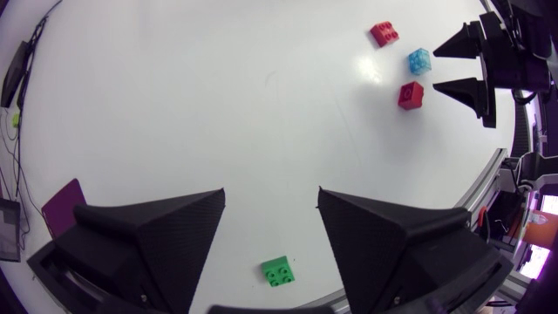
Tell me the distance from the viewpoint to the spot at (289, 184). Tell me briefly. The spot at (289, 184) sits about 22.2 cm away.
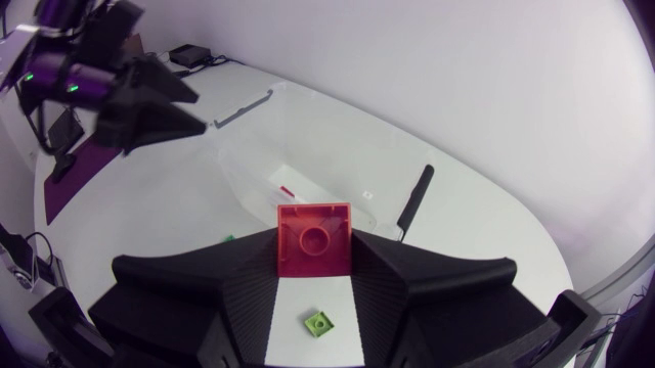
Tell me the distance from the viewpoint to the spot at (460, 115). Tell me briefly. The spot at (460, 115) sits about 49.7 cm away.
